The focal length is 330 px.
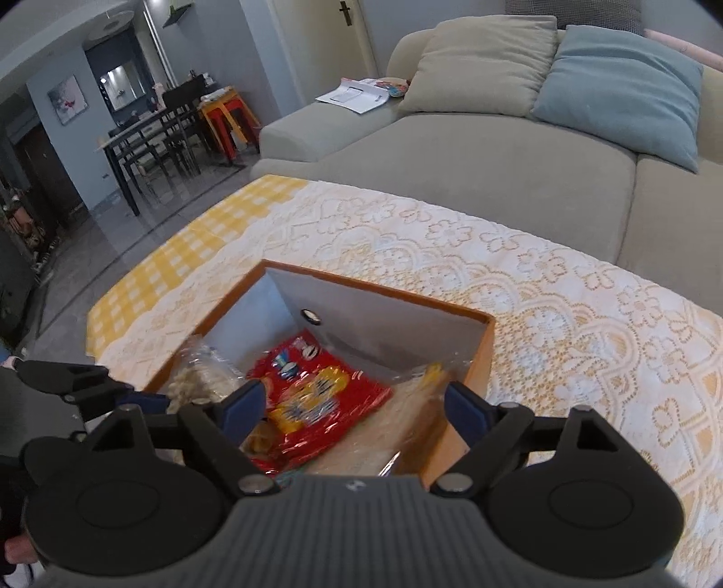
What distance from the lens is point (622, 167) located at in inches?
18.74

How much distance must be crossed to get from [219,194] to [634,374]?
2314 mm

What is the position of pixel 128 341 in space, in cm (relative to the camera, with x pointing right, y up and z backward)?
(-38.6, -6.1, -48.1)

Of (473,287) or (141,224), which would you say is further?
(141,224)

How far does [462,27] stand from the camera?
75.1cm

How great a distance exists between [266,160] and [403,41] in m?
0.76

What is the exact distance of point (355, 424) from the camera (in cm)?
22.5

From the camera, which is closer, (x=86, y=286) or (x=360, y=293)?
(x=360, y=293)

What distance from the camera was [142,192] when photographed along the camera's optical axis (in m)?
2.99

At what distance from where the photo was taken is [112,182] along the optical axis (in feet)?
11.22

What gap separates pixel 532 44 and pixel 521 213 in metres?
0.66

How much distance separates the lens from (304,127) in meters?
0.88

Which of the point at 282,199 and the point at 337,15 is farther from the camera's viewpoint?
the point at 337,15

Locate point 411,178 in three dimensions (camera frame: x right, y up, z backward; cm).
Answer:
(10.4, 23.8, -60.4)

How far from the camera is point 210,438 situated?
0.07 m

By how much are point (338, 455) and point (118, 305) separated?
2.042 ft

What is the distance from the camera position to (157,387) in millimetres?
234
